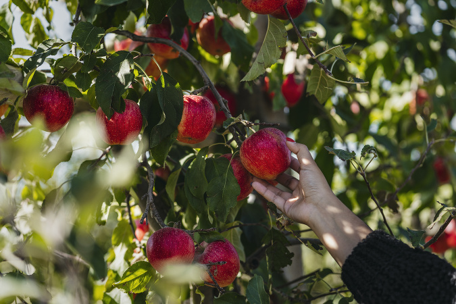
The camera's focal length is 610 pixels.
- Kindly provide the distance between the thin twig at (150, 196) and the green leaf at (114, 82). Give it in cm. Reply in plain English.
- About 17.2 cm, straight-line.
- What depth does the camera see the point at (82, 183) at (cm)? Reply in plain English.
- 53.3 cm, roughly.
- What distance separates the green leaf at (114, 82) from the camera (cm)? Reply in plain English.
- That's 83.3 cm.
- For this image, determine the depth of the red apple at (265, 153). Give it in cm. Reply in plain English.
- Maybe 94.0 cm.
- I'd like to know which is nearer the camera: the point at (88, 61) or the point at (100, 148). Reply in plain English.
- Should be the point at (88, 61).
